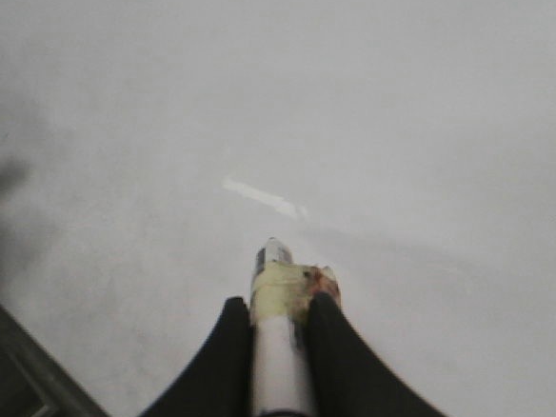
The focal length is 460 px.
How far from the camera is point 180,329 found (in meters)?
0.28

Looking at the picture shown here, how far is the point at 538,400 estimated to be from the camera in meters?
0.17

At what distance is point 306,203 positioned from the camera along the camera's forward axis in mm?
235

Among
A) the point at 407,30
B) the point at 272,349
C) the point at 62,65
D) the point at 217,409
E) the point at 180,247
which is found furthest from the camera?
the point at 62,65

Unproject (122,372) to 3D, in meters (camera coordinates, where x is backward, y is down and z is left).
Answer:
(-0.300, 0.105, 0.099)

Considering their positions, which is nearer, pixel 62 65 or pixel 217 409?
pixel 217 409

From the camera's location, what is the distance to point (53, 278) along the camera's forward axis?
0.36m

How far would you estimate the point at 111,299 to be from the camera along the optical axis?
31.4cm

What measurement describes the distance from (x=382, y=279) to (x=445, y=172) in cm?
5.3

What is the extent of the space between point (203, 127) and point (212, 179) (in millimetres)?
34

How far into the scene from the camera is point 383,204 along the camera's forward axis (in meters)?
0.21

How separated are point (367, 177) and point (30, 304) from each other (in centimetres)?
29.4

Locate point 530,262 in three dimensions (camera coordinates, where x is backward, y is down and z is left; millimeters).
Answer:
(-175, 20, -94)

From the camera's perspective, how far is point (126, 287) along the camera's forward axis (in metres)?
0.31

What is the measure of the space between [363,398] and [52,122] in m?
0.39

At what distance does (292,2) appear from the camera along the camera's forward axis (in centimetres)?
25.5

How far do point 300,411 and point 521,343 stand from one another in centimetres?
13.2

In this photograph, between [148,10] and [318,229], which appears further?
[148,10]

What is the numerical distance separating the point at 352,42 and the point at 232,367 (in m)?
0.19

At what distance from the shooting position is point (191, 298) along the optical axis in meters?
0.27

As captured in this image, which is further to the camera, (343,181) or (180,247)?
(180,247)

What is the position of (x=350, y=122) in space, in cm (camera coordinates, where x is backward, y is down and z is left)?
(-22.5, -4.2, -3.5)

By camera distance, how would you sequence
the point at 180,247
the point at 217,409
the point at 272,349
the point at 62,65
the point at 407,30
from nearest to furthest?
the point at 217,409
the point at 272,349
the point at 407,30
the point at 180,247
the point at 62,65
